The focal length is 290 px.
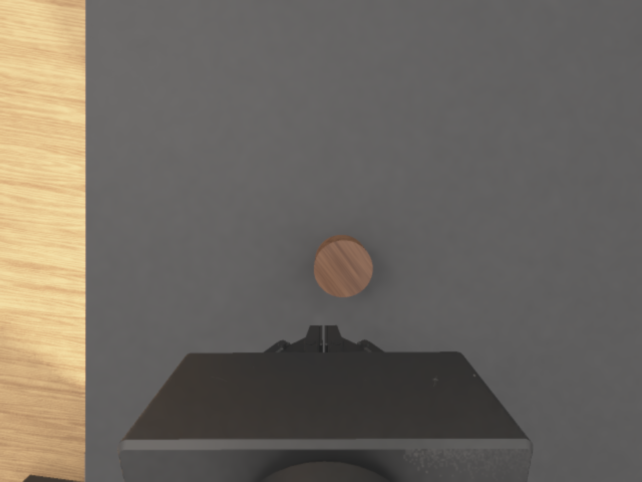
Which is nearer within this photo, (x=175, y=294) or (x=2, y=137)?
(x=175, y=294)

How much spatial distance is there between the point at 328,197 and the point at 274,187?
0.041 metres

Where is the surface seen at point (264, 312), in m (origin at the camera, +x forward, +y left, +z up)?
(0.232, 0.046, -0.058)

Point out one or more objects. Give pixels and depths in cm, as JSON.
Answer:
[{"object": "cylinder", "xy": [342, 266], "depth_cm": 19.9}]

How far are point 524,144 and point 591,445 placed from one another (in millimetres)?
270

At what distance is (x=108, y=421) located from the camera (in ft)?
0.828

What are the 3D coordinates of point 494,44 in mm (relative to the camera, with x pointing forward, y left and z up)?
(196, -119, 135)

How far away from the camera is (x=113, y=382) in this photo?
0.245 m

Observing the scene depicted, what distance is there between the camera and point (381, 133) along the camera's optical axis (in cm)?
20.7

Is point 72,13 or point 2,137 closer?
point 72,13

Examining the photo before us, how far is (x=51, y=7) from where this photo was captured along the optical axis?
2.785 ft

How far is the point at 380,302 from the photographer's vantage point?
0.754 ft

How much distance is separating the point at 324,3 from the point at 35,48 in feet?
3.882

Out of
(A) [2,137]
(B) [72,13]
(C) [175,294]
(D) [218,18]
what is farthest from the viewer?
(A) [2,137]

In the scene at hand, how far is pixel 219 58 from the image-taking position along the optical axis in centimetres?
19.9

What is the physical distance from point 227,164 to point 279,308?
0.119 meters

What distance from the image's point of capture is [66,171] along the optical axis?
93.3 cm

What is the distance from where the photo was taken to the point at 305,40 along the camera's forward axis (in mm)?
197
